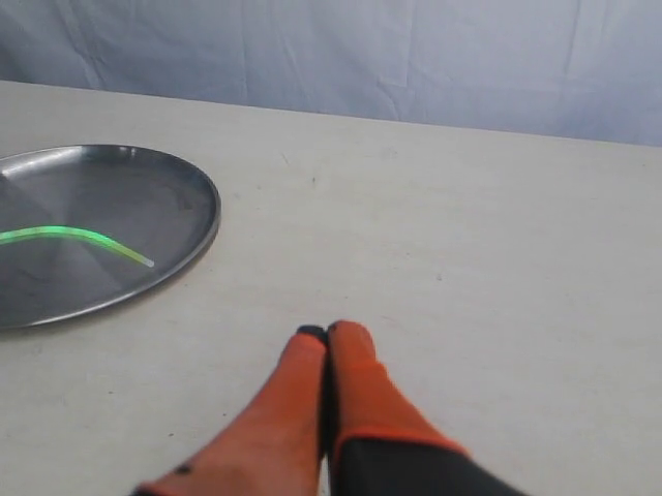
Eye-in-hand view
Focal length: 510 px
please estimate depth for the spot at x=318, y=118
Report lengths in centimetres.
I'd estimate 66.6cm.

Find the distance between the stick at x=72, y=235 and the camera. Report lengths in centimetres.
Close to 42.5cm.

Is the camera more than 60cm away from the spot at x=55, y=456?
nope

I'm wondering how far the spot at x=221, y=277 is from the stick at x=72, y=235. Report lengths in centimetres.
About 13.5cm apart.

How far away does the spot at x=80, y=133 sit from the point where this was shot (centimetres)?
Maybe 59.0cm.

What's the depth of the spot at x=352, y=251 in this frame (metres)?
The depth is 0.435m.

